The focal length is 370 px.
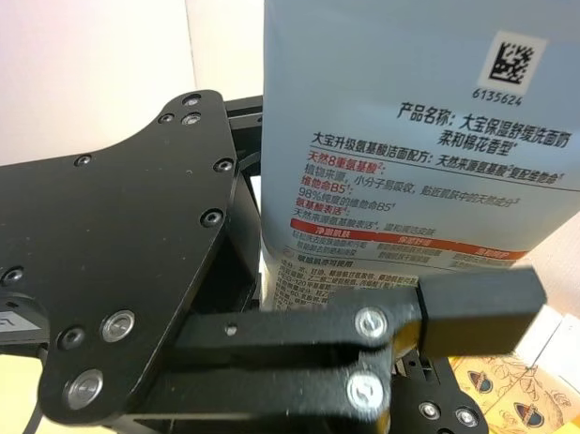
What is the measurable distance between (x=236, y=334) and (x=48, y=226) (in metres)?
0.075

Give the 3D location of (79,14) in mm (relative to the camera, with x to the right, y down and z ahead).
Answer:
(-276, -266, 478)

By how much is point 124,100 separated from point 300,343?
0.599 metres

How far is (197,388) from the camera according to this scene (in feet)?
0.275

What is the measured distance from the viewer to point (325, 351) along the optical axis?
84 millimetres

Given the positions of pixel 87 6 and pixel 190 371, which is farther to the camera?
pixel 87 6

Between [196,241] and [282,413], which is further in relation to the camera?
[196,241]

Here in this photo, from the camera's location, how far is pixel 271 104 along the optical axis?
90mm

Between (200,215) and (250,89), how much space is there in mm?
471

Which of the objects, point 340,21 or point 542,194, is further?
point 542,194

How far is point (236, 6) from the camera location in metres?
0.487

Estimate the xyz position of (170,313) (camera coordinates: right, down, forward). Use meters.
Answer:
(-0.029, 0.024, 0.090)

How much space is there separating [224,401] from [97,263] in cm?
5.3

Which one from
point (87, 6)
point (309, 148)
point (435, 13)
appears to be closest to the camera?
point (435, 13)

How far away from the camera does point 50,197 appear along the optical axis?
0.126 metres

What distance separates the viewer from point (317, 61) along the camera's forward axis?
0.078 m

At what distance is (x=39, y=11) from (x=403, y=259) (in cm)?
54.8

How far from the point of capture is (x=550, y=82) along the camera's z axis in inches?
2.97

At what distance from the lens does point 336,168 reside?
0.311ft

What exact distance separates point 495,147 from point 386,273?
50mm

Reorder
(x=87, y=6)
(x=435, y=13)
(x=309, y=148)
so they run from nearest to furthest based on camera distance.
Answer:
(x=435, y=13) → (x=309, y=148) → (x=87, y=6)

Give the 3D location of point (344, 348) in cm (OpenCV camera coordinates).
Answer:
(1.2, 3.0, 8.4)

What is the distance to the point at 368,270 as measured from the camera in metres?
0.118
